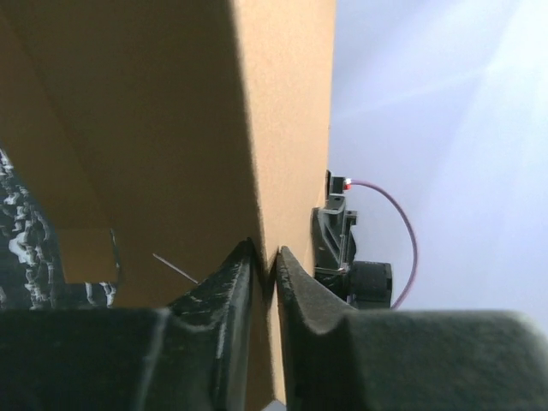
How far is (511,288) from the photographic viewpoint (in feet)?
1.942

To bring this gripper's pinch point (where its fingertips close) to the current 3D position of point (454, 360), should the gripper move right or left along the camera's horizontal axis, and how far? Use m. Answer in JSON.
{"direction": "right", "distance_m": 0.019}

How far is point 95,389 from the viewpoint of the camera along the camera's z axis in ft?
0.094

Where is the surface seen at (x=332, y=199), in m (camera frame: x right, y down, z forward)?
(0.077, -0.009, 0.399)

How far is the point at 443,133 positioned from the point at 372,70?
17.3 cm

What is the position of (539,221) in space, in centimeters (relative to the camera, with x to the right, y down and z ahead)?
(47.7, 2.4, 58.1)

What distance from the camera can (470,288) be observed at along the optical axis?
0.603 metres

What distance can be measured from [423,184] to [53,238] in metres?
0.604

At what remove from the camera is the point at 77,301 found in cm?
46.1

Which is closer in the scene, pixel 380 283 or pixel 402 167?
pixel 380 283

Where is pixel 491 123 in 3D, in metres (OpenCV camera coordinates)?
(0.397, -0.149, 0.590)

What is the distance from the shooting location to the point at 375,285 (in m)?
0.419

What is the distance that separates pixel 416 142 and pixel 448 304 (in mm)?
302

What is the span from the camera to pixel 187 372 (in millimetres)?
46

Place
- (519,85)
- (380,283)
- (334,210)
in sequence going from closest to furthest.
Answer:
1. (334,210)
2. (380,283)
3. (519,85)

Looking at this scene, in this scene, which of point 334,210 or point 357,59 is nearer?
point 334,210

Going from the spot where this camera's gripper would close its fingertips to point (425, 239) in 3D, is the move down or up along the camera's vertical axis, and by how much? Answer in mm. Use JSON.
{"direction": "down", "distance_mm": 39}

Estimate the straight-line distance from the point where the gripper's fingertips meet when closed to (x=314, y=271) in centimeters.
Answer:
23.0

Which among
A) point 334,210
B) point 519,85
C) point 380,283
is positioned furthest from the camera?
point 519,85

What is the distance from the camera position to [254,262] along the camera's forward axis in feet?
0.443

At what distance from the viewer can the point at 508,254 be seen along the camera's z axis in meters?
0.591

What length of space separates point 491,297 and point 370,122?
387 millimetres

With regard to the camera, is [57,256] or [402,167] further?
[402,167]

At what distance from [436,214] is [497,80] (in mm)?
259

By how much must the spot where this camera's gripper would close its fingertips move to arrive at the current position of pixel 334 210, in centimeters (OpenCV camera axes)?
(7.5, -1.6, 22.3)

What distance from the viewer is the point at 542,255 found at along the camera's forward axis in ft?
1.909

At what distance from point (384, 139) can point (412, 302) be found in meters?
0.307
